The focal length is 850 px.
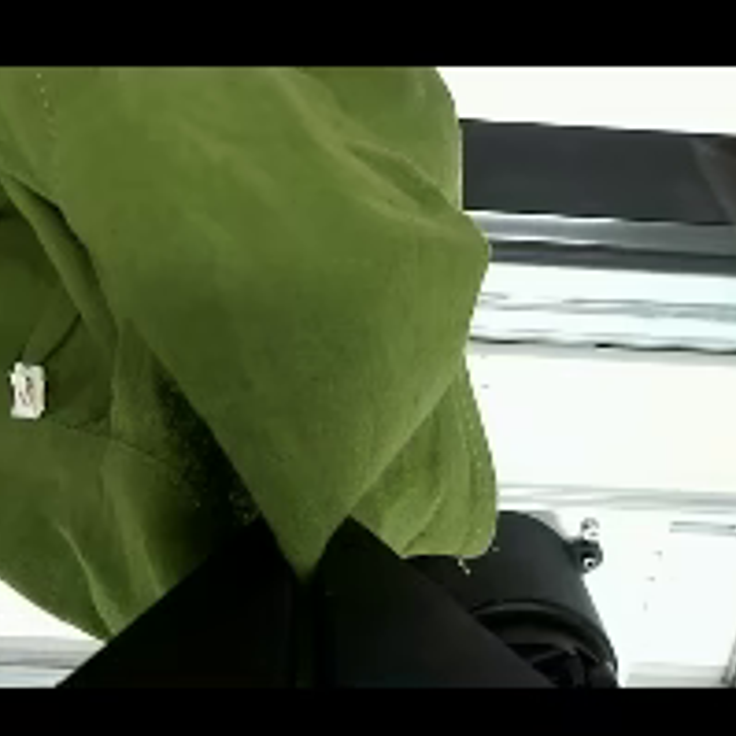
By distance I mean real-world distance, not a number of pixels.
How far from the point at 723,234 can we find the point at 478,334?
0.119 meters

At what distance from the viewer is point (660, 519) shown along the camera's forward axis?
475 millimetres

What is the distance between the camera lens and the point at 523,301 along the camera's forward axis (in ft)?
1.373

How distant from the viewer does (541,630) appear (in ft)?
1.286

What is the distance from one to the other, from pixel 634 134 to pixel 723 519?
218 mm

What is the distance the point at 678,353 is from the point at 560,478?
0.087 meters

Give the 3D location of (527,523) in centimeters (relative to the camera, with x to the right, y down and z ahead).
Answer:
(8.5, 8.4, 46.0)

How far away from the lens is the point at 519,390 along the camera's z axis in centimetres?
43.7

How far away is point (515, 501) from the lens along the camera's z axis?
1.521 ft

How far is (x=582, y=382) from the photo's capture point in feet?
1.438

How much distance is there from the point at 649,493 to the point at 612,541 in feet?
0.114

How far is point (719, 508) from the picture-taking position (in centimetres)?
47.5

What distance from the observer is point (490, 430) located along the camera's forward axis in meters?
0.445

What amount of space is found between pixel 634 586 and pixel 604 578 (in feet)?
0.060

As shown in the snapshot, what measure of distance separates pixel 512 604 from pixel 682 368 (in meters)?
0.148

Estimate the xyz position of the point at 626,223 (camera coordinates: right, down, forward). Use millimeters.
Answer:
(119, -66, 407)

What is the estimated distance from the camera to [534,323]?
423mm

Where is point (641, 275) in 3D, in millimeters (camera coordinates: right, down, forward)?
(129, -43, 417)
